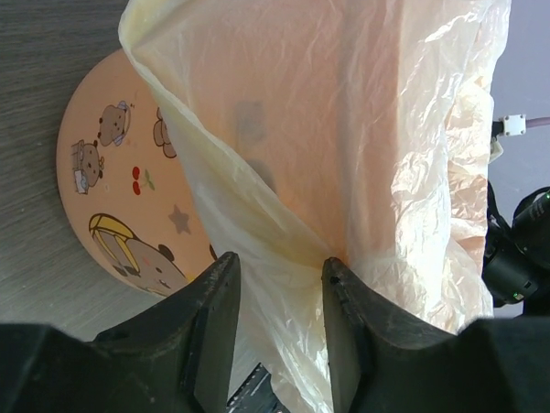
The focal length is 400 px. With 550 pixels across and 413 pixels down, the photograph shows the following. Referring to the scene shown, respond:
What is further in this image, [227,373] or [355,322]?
[227,373]

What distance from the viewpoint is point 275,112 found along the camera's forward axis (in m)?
0.132

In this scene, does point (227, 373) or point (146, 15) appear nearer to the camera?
point (227, 373)

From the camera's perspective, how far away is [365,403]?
7.0 centimetres

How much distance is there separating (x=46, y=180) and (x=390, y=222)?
24.7cm

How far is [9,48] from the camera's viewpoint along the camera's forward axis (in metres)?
0.257

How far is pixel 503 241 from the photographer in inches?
13.68

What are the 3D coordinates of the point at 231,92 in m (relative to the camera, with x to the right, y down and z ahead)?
(-0.015, -0.039, 0.136)

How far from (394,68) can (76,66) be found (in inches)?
10.17

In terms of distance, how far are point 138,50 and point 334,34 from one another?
66 mm

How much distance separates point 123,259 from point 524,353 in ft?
0.729

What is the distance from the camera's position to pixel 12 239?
0.844 ft

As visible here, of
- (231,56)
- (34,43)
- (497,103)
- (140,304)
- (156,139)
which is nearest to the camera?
(231,56)

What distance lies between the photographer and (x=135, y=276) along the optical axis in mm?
230

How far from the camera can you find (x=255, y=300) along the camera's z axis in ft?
0.476

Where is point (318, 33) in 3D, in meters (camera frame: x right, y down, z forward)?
(0.014, -0.055, 0.125)

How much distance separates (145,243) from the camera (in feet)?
0.658

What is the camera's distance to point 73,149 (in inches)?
9.09

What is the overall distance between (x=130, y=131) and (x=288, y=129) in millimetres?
95

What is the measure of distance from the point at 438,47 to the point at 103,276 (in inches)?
11.11

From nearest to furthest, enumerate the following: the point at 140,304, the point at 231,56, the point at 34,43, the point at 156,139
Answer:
the point at 231,56 → the point at 156,139 → the point at 34,43 → the point at 140,304

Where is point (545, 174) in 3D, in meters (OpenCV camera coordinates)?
(0.434, -0.051, 0.616)

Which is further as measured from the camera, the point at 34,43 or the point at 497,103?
the point at 497,103
